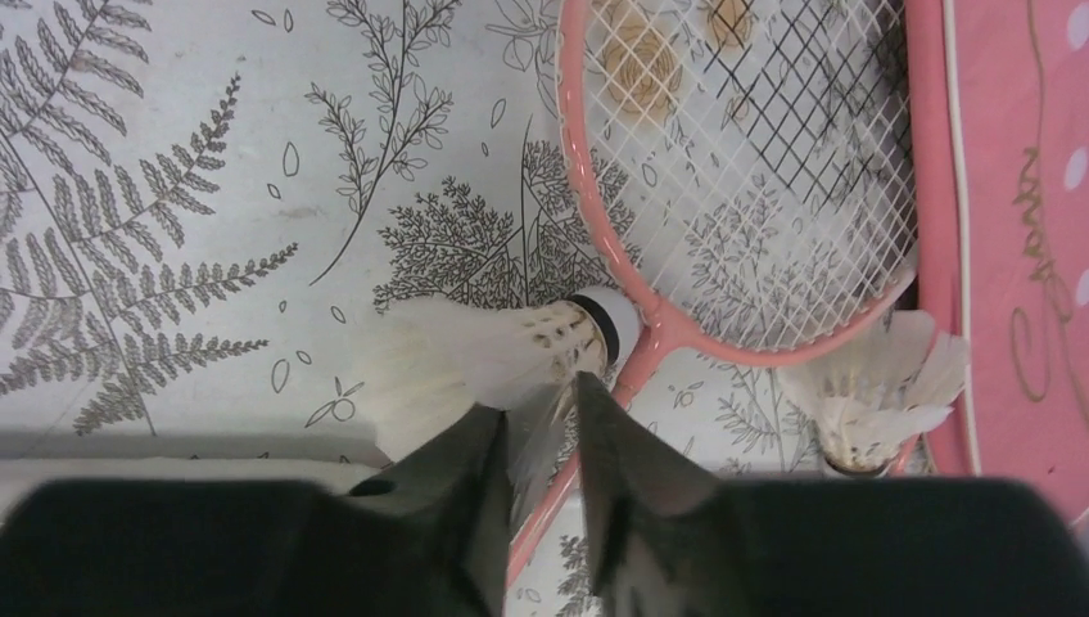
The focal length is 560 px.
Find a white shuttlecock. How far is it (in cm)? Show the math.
Pixel: (879, 388)
Edge pixels: (859, 335), (909, 438)
Apparent size = √((909 − 859)² + (438 − 335)²) = 114 px
Actual size ≈ 4.5 cm
Distance = focal length × actual size / apparent size = 560 × 4.5 / 114 = 22.1 cm
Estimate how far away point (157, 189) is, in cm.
13.6
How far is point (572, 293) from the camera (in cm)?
18.8
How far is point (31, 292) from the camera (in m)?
0.131
